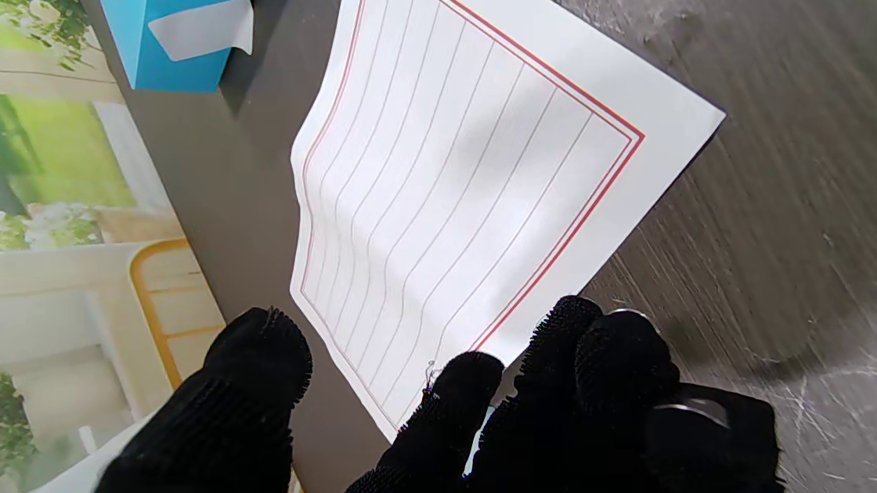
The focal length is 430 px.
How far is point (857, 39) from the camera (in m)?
0.093
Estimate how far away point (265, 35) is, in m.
0.259
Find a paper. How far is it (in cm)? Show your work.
Pixel: (202, 30)
Opposite edges: (154, 35), (253, 25)
Size in pixels = √((253 - 154)² + (35 - 25)²) = 100 px
Physical size ≈ 5.8 cm
Distance = focal length · physical size / size in pixels = 430 · 5.8 / 100 = 24.9 cm
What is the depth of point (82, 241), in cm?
42.9
